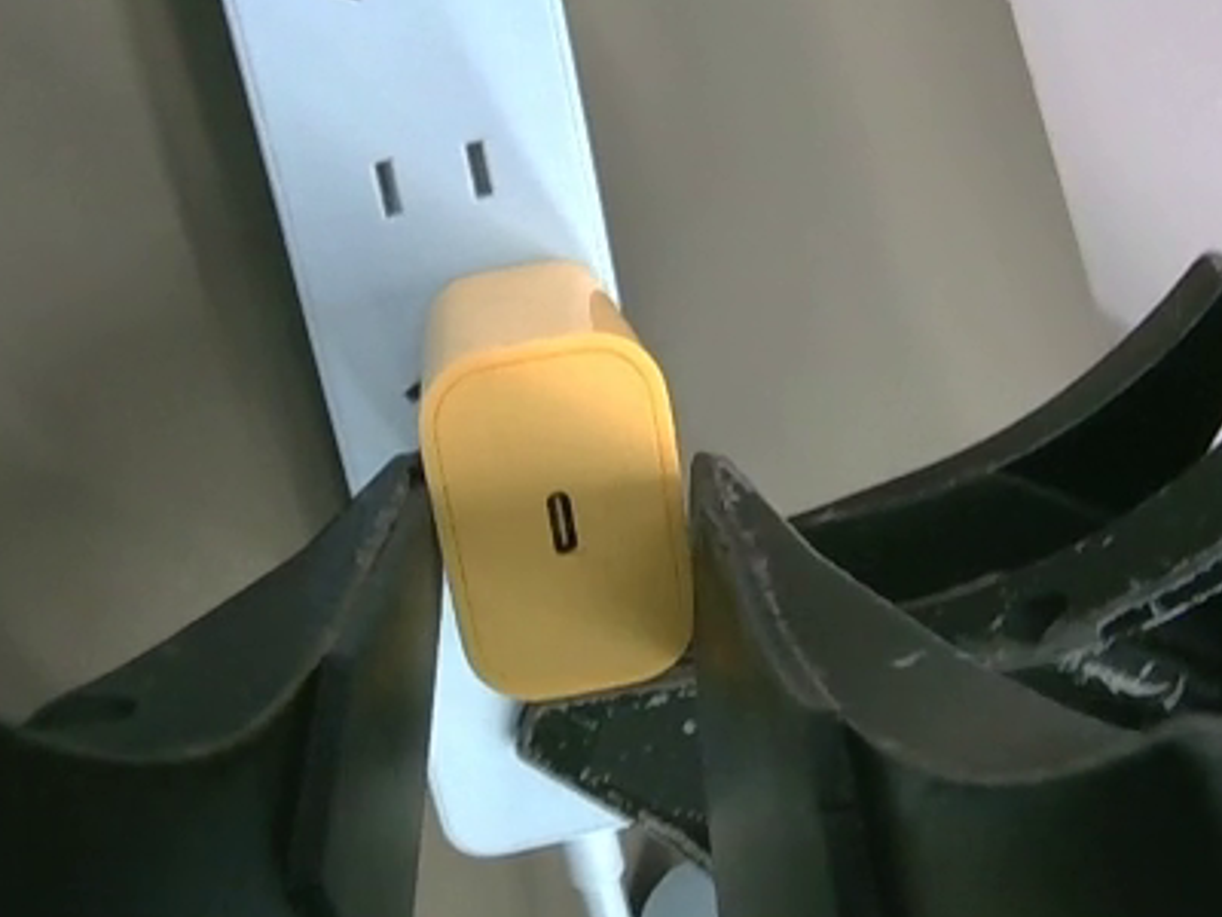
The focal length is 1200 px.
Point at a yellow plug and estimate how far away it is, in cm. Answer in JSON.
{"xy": [545, 411], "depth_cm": 12.8}
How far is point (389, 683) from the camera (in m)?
0.103
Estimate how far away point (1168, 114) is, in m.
0.429
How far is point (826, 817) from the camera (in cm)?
6.7
